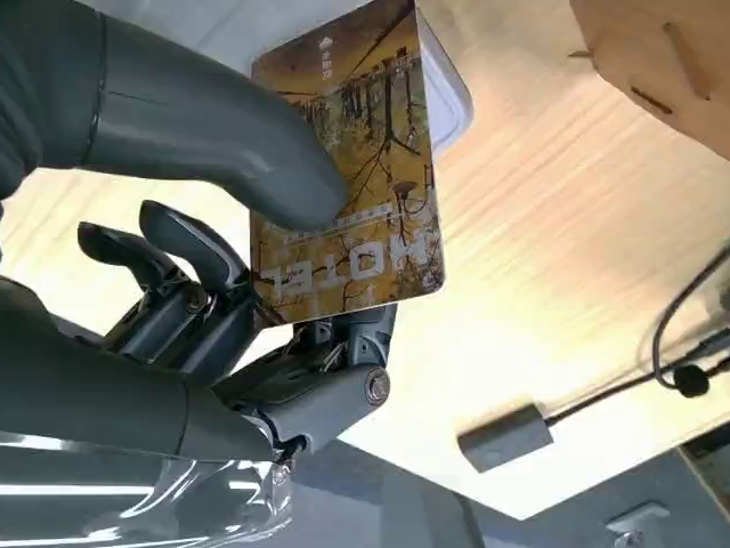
Camera-to-spot at 501,378 range? Use metres. Tell me briefly. 0.375 m.
Compare the spot at 193,191 with the spot at 447,400: which one is closer to the camera? Tell me briefly. Looks like the spot at 193,191.
Which of the spot at 708,363 or the spot at 31,272 is the shorter distance from the camera? Answer in a sentence. That would be the spot at 31,272.
Looking at this photo, is the spot at 557,412 or the spot at 126,295 farther from where the picture was taken? Answer in a sentence. The spot at 557,412, it's more distant.
